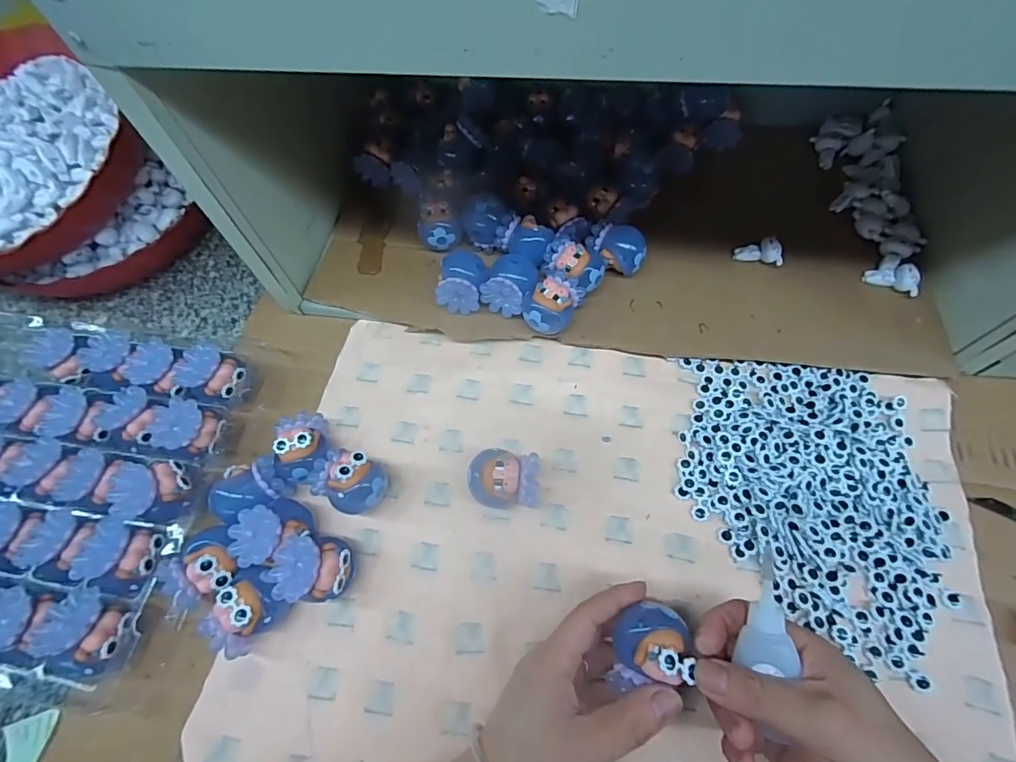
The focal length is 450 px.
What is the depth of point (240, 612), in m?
0.272
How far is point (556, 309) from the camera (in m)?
0.350
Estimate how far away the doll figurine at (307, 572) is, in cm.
30.0
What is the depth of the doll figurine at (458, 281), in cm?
38.7
